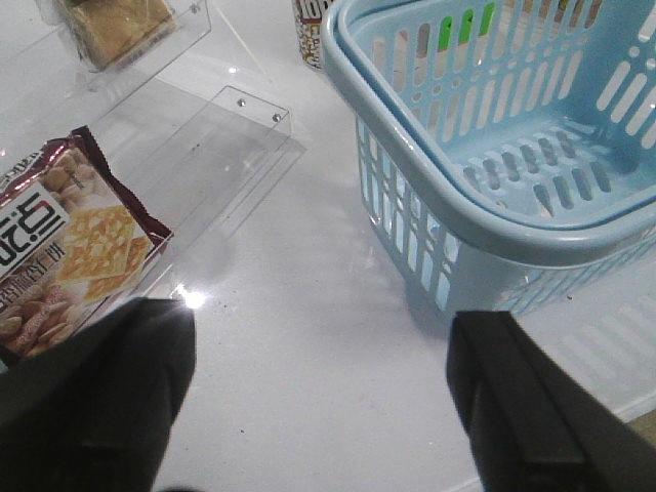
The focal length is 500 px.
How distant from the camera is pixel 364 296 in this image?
0.41m

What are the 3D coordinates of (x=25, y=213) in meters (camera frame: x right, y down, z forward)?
(-0.193, -0.006, 0.322)

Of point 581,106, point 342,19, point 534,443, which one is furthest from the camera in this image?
point 581,106

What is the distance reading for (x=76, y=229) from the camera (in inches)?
13.83

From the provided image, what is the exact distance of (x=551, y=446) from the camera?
0.230ft

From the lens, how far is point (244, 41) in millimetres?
621

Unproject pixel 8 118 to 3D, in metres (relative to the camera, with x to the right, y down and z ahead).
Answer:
(-0.339, -0.111, 0.537)

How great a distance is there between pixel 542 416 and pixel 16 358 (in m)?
0.36

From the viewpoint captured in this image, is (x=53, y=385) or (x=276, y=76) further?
(x=276, y=76)

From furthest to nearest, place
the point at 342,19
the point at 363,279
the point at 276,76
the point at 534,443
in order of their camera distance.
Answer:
1. the point at 276,76
2. the point at 363,279
3. the point at 342,19
4. the point at 534,443

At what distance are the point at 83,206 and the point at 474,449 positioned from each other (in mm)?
331

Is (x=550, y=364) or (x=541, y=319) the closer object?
(x=550, y=364)

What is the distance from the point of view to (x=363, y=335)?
39.1cm

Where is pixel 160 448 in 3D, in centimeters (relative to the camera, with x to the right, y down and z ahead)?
(-3.1, 4.1, 9.3)

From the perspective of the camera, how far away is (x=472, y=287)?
0.31 metres

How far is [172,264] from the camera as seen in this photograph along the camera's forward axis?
43.3 cm

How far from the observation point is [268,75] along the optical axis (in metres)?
0.58

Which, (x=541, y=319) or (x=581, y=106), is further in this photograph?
(x=581, y=106)

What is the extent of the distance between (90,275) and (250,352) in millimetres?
130

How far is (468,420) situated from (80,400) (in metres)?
0.07

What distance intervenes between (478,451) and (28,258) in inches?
12.84

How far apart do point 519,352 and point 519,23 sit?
400 mm

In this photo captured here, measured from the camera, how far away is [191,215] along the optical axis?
46.4cm
